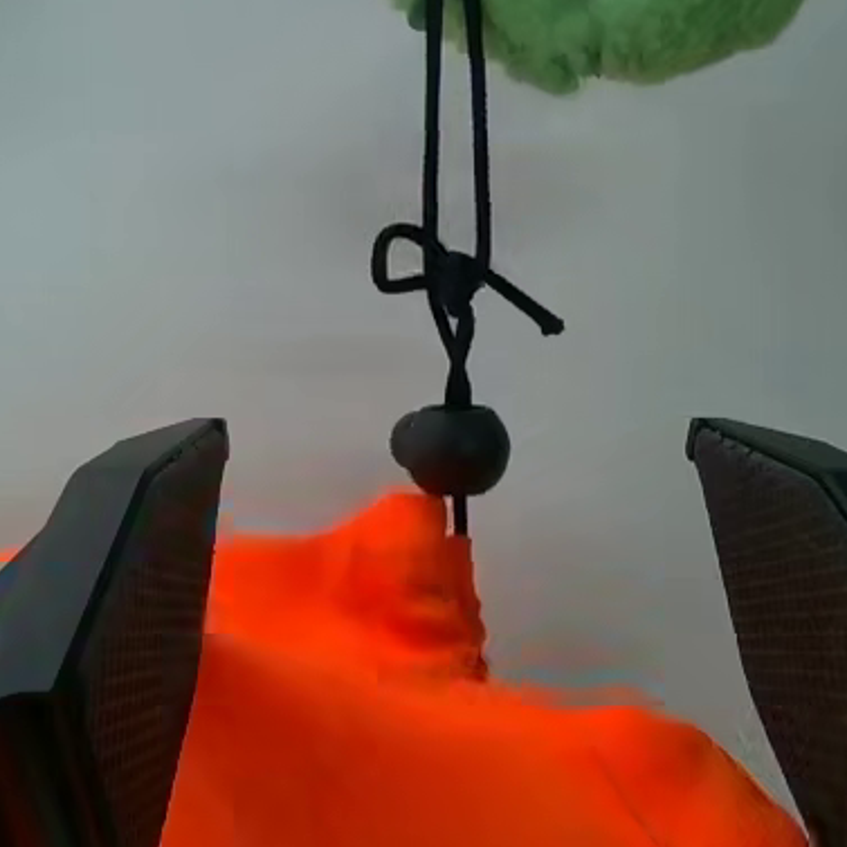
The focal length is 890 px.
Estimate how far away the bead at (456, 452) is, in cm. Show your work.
Real span ≈ 1.8 cm
Edge pixels: (392, 452), (508, 452)
Apparent span = 508 - 392 = 116 px
Distance = focal length · real span / apparent span = 890 · 1.8 / 116 = 13.8 cm
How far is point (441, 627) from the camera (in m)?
0.129
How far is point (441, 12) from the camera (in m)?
0.141
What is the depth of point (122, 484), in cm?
7.8
